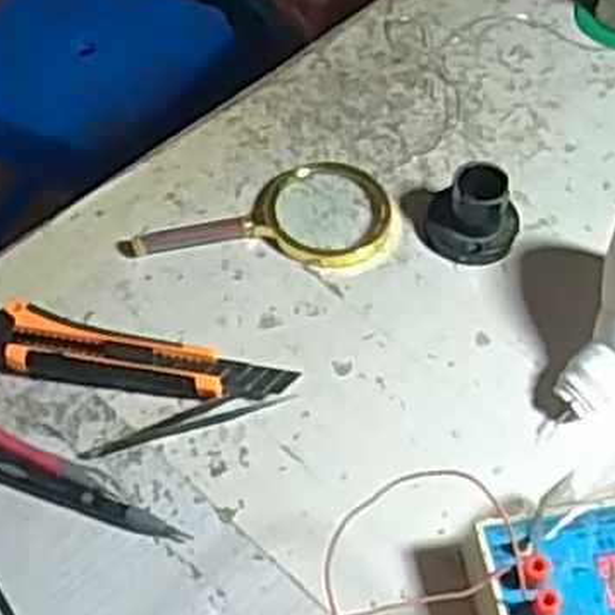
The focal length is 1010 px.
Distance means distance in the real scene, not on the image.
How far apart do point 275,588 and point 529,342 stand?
0.213 metres

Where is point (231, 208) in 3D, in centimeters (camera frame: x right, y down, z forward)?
(-4.9, -6.3, 64.8)

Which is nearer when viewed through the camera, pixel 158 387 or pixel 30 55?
pixel 158 387

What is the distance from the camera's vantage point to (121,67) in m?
1.179

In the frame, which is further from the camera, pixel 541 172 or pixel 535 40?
pixel 535 40

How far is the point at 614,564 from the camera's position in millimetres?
468

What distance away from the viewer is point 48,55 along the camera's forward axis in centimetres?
116.7

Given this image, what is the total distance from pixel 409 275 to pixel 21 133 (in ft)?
2.221

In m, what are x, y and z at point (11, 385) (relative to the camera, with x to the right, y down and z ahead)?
(-0.166, 0.044, 0.567)

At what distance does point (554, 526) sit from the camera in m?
0.477

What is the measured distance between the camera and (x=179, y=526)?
0.516 m

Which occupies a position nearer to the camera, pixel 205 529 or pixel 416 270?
pixel 205 529

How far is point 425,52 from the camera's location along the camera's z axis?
74.3cm

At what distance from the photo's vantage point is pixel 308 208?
2.110 feet

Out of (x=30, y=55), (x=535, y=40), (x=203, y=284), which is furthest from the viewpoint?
(x=30, y=55)

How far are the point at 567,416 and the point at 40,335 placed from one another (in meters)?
0.298

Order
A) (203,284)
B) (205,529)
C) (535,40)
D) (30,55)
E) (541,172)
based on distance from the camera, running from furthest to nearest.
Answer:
1. (30,55)
2. (535,40)
3. (541,172)
4. (203,284)
5. (205,529)

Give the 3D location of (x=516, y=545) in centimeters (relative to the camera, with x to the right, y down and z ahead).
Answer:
(9.7, 11.1, 46.5)

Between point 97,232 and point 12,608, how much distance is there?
0.797ft

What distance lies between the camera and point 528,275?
2.056 ft

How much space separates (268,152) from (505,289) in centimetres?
18.6

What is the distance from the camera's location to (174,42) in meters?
1.184

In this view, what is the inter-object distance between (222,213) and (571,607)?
323 millimetres
